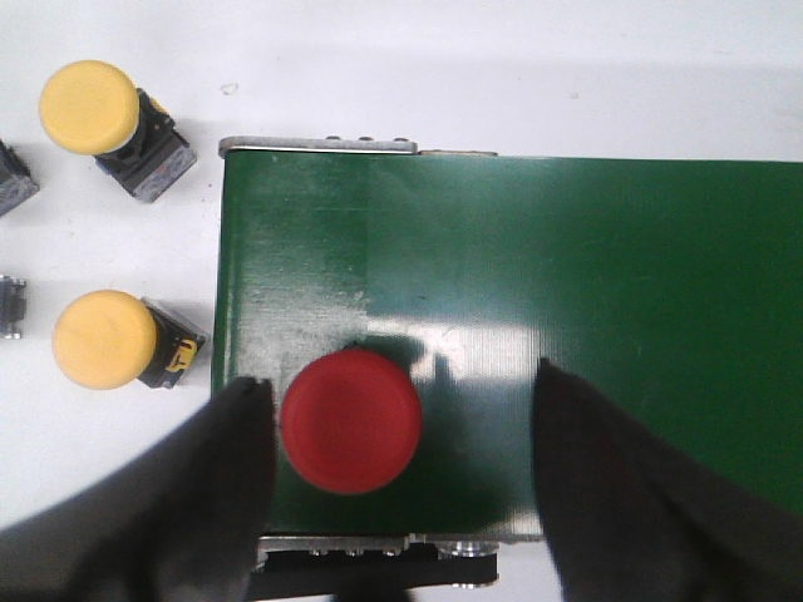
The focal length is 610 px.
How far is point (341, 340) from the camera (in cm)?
24.1
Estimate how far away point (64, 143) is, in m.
0.243
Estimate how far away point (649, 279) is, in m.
0.245
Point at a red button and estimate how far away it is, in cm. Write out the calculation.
Position in the image: (353, 406)
Edges: (351, 349), (351, 493)
Size in pixels = 493 - 349 = 144 px
Physical size ~ 4.1 cm
Distance from the camera = focal length * physical size / size in pixels = 610 * 4.1 / 144 = 17.4 cm
